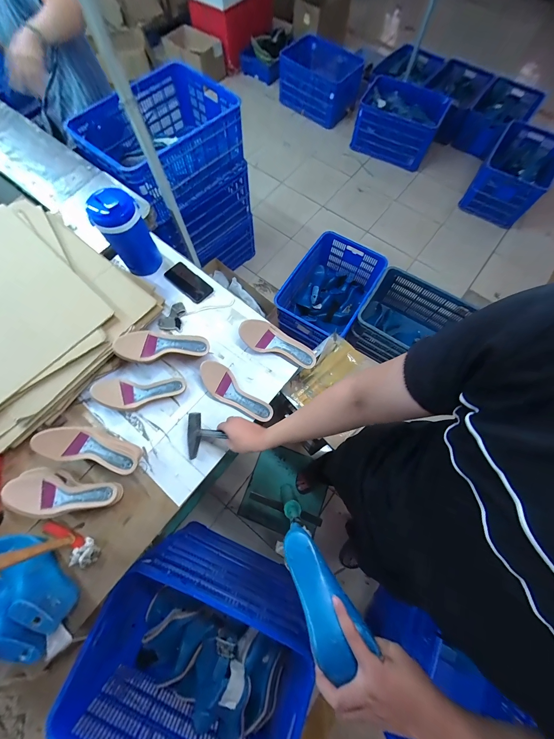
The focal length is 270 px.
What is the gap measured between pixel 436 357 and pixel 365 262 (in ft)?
5.12

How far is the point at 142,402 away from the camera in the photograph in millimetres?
760

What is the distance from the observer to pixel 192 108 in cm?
137.3

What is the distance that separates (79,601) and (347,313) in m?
1.72

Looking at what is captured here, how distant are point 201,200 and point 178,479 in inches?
50.37

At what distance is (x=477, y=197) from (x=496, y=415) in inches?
102.77

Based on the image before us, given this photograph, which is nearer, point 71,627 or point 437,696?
point 437,696

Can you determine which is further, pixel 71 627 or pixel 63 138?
pixel 63 138

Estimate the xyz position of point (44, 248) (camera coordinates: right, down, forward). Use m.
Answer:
(-0.724, -0.378, 0.831)

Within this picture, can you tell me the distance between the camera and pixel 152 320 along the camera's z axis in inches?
33.20

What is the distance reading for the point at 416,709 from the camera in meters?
0.35

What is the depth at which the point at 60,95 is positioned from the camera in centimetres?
122.4

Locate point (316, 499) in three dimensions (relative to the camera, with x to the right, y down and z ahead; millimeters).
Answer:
(205, 682, 1397)

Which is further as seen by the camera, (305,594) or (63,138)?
(63,138)

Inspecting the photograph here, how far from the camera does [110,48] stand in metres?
0.68

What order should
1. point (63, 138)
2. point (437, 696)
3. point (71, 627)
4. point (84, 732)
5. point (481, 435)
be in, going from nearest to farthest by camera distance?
point (481, 435) < point (437, 696) < point (71, 627) < point (84, 732) < point (63, 138)

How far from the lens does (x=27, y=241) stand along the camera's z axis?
33.07 inches

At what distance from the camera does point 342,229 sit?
2.18 meters

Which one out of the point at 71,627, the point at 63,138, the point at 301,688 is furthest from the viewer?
the point at 63,138

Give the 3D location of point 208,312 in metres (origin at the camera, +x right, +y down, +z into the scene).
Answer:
(-0.224, -0.184, 0.870)

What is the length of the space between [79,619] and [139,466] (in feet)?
1.11

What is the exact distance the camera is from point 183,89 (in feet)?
4.30

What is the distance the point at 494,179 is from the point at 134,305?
8.257 feet
